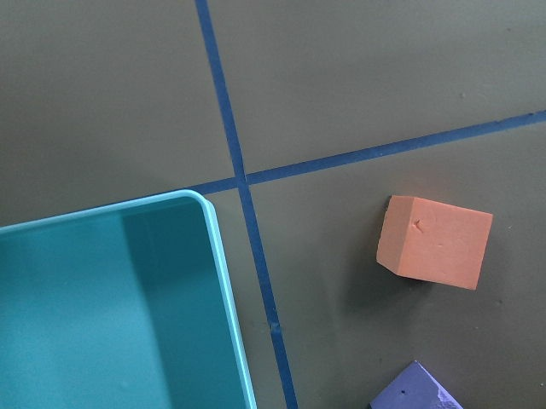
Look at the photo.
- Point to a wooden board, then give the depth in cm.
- I don't see the wooden board anywhere in the frame.
- How far away does the orange cube sit from the point where this was shot? No need to be exact.
- 30cm.
- How far is the spot at pixel x=149, y=101 from me, looking through this camera? No need to be exact.
- Looks like 34cm.
